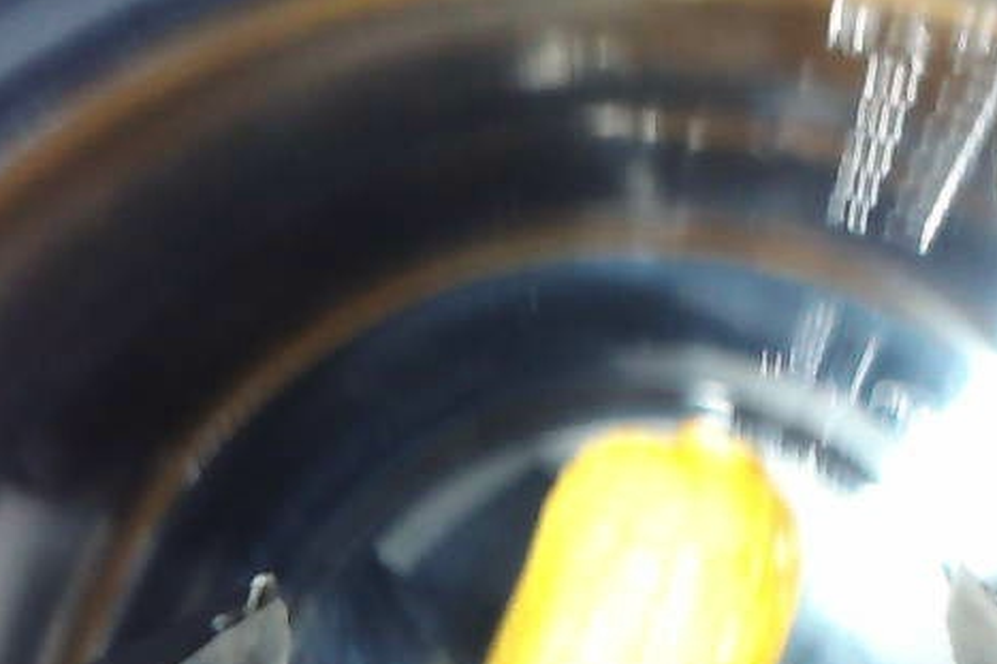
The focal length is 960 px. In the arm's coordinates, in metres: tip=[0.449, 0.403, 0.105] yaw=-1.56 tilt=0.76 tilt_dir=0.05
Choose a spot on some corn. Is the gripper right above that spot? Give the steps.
Corn: pixel (641, 658)
Spot straight below the gripper: (624, 605)
Error right in the image ≈ 0.002 m
Error up in the image ≈ -0.009 m
Image right, in the arm's axes = (cos(yaw), sin(yaw)) = (cos(-1.56), sin(-1.56)) = (0.011, -1.000)
Image up, in the arm's axes = (-sin(yaw), cos(yaw)) = (1.000, 0.011)
Move = error right · image right + error up · image up = 0.002 · (0.011, -1.000) + (-0.009) · (1.000, 0.011) = (-0.009, -0.002) m
Target = tip + move = (0.449, 0.403) + (-0.009, -0.002) = (0.440, 0.401) m
Distance to move = √((-0.009)² + (-0.002)²) = 0.009 m
Lined up (within 0.02 m)? 0.009 < 0.02, so yes
